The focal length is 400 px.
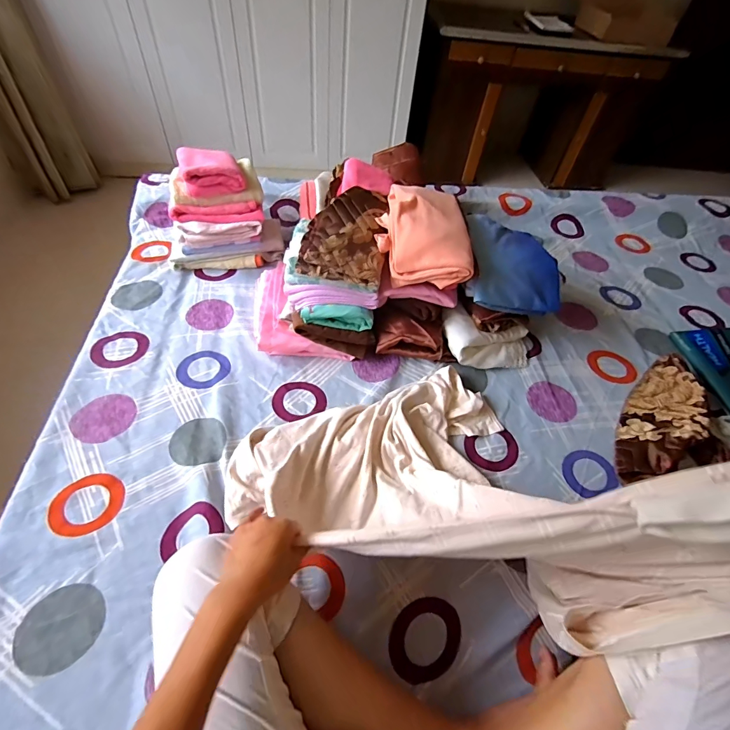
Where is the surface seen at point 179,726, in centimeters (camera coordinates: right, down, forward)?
(-12.6, 24.6, 27.0)

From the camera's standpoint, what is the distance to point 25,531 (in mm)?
539

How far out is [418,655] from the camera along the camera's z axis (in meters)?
0.494

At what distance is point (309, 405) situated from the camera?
706mm

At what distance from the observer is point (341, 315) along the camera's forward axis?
0.703m

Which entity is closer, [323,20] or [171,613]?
[171,613]

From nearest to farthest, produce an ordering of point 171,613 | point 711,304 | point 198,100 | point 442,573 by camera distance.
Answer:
point 171,613 < point 442,573 < point 711,304 < point 198,100

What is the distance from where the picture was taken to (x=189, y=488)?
1.912 ft

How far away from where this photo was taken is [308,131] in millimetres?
1666

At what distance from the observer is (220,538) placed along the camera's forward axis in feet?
1.401

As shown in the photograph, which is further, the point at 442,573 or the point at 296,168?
the point at 296,168

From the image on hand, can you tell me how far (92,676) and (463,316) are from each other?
2.468ft

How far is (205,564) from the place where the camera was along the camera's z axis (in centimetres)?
40.0

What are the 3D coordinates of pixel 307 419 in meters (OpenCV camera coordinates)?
(-0.096, 0.091, 0.665)

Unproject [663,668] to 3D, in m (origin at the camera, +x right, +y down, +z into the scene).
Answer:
(0.255, 0.258, 0.338)

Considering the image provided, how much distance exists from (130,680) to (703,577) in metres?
0.595

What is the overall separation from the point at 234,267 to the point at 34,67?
123.9 centimetres

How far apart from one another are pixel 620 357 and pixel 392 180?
0.641 m

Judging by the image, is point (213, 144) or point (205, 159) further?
point (213, 144)

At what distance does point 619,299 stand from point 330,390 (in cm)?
74.0

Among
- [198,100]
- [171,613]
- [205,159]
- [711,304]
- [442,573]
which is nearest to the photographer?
[171,613]

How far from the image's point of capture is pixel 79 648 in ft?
1.532

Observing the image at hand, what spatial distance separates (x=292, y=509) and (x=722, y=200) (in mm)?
1441
